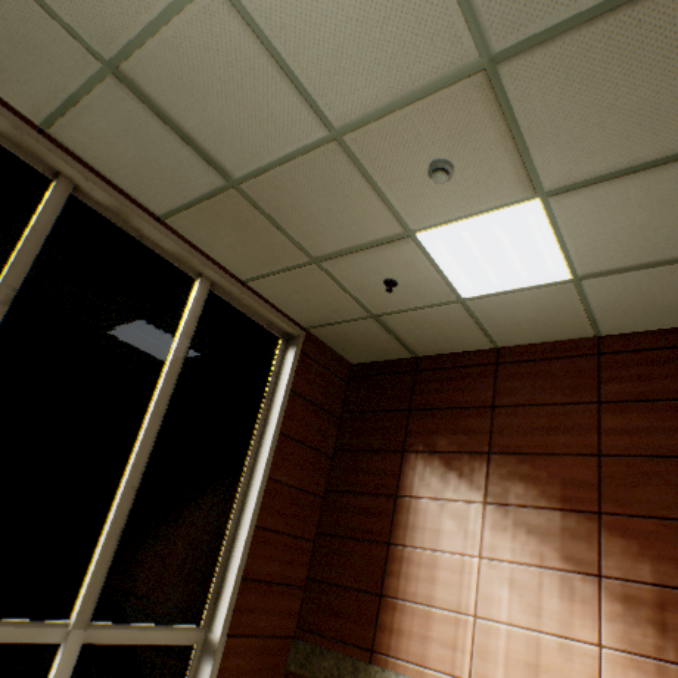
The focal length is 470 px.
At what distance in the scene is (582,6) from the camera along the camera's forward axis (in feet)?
7.28

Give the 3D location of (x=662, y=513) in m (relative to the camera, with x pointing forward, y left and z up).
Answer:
(3.51, -2.56, -1.38)

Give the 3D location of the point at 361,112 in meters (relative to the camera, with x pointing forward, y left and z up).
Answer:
(2.96, -0.15, 1.34)

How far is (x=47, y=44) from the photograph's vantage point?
10.00ft

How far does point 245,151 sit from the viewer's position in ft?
11.3

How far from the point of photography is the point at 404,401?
5526 mm

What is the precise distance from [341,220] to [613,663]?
3.96 metres

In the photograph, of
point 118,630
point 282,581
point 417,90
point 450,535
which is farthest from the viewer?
point 282,581

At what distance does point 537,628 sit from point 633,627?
71cm

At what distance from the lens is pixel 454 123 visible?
287 centimetres

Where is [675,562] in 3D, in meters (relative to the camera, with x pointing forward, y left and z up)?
(3.31, -2.54, -1.69)

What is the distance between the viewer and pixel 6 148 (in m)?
3.66

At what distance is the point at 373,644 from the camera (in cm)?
435

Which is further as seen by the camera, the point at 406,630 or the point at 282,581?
the point at 282,581

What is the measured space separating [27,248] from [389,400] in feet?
12.5

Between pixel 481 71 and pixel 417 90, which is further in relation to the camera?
pixel 417 90

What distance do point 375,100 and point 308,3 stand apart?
585 mm

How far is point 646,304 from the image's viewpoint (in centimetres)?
392

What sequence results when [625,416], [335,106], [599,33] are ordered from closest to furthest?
[599,33]
[335,106]
[625,416]

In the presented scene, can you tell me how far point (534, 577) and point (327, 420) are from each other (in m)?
2.87

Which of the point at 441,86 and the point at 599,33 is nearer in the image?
the point at 599,33

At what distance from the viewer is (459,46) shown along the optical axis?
8.19ft

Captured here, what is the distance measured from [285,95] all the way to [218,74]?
0.40 metres
